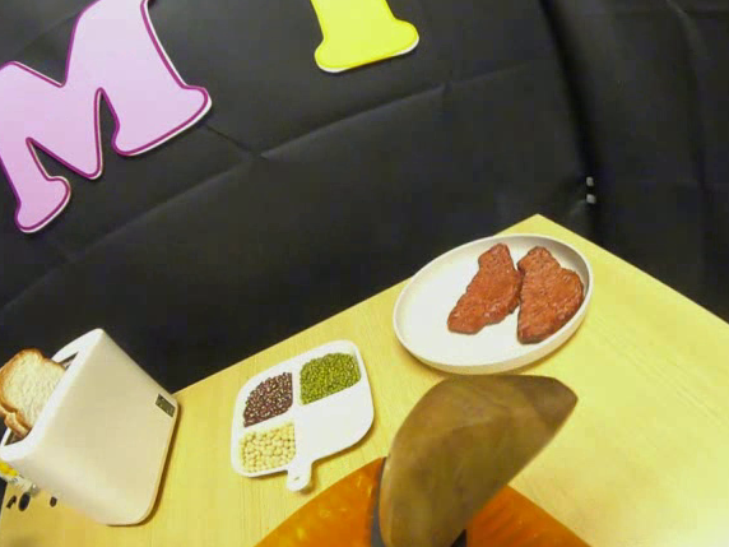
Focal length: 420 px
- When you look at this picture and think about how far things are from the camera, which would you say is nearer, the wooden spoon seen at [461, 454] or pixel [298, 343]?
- The wooden spoon seen at [461, 454]
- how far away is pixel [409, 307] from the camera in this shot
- About 424 millimeters
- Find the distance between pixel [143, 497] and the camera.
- About 324 millimeters
